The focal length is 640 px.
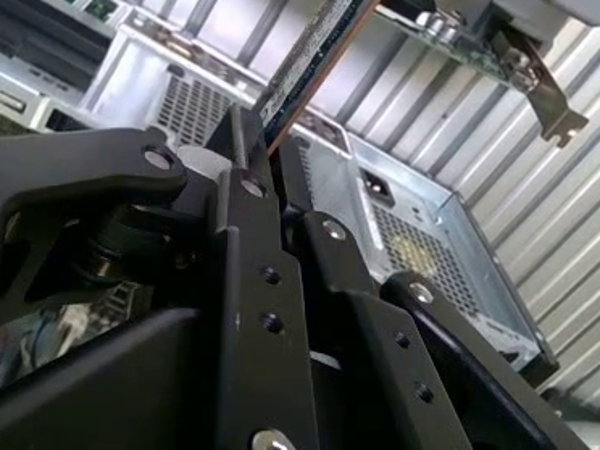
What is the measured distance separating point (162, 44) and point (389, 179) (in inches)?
7.17

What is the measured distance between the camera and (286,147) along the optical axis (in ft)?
0.483

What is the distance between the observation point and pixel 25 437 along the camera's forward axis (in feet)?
0.195

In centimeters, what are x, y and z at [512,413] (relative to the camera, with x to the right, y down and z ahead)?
(3.1, 2.8, 10.1)

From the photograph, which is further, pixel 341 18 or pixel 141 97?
pixel 141 97

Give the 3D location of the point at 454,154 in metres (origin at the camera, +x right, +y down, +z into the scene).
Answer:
(0.105, -0.050, 0.451)

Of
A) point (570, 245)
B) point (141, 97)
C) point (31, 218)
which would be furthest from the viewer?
point (570, 245)

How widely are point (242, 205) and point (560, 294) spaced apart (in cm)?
47.1

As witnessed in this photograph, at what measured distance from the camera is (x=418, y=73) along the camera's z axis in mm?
418

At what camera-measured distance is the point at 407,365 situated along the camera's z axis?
0.090 m

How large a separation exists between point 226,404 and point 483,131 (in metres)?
0.406

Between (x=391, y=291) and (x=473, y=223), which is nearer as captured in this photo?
(x=391, y=291)

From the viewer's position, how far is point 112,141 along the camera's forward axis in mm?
102

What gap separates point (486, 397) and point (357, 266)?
29 mm

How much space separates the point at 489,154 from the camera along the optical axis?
1.486 feet

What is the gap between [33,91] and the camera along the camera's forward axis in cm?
23.4

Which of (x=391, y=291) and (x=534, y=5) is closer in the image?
(x=391, y=291)

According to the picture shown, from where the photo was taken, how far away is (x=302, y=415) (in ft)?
0.239

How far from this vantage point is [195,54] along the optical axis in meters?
0.367

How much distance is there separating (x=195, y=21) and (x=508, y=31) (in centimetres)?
18.5

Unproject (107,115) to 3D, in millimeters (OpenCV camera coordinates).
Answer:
(-79, -45, 252)

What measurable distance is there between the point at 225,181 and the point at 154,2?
302 mm

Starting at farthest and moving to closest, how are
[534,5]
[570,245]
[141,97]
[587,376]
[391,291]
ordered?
1. [587,376]
2. [570,245]
3. [534,5]
4. [141,97]
5. [391,291]
